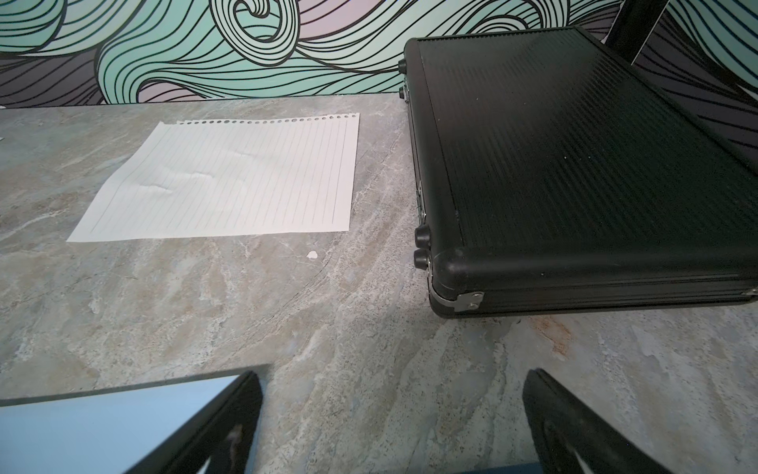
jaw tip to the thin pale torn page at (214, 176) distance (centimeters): 26.9
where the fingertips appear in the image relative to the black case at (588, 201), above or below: below
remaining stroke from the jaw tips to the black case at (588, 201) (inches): 3.4
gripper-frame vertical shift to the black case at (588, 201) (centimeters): 3.4 up
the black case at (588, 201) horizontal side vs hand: right
